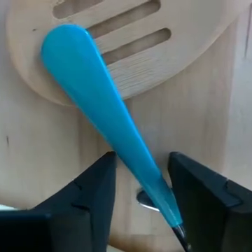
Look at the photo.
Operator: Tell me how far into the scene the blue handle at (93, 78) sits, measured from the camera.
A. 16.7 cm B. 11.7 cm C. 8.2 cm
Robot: C.
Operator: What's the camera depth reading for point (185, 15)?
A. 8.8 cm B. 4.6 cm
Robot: A.
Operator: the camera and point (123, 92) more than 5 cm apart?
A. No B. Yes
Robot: B.
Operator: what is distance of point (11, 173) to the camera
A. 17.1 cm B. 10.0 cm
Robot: B.
